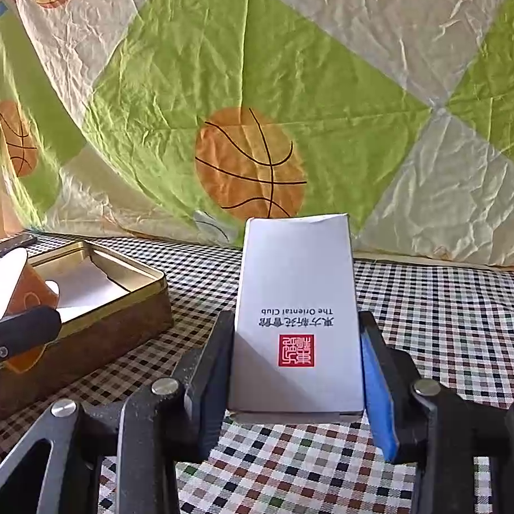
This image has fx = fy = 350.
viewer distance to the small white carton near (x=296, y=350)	10.3 centimetres
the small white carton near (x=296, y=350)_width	3.9 centimetres
